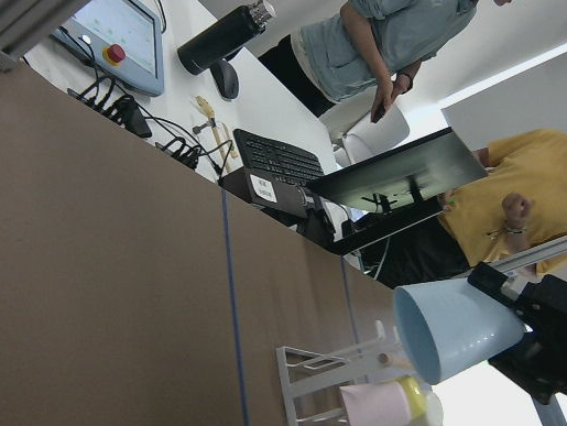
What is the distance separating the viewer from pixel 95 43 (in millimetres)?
830

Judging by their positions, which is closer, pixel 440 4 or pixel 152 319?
pixel 152 319

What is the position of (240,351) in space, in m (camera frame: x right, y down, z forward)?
(-0.059, 0.191, 0.714)

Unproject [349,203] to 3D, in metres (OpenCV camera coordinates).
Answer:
(0.158, -0.024, 1.223)

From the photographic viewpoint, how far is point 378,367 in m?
0.684

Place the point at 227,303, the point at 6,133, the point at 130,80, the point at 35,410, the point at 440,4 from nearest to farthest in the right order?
the point at 35,410, the point at 6,133, the point at 227,303, the point at 130,80, the point at 440,4

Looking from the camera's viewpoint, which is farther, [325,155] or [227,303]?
[325,155]

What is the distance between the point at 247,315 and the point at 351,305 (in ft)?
1.293

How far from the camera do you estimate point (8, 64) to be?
0.541 metres

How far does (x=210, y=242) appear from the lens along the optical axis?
75.8 centimetres

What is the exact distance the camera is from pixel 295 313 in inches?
34.83

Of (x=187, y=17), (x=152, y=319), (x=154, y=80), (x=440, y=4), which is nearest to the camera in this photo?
(x=152, y=319)

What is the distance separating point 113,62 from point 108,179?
1.026 feet

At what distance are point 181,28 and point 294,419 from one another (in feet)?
2.892

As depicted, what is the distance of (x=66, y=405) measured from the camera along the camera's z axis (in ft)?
1.539

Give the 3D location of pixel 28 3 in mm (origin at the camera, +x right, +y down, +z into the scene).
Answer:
(-243, -199, 485)

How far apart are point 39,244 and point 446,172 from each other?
918 mm

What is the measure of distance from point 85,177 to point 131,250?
10.0 cm

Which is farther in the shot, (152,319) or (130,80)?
(130,80)

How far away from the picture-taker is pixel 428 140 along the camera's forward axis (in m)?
0.961

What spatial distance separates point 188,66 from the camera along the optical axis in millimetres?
1118

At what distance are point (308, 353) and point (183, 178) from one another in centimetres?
34.9

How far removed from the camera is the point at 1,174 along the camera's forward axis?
505mm
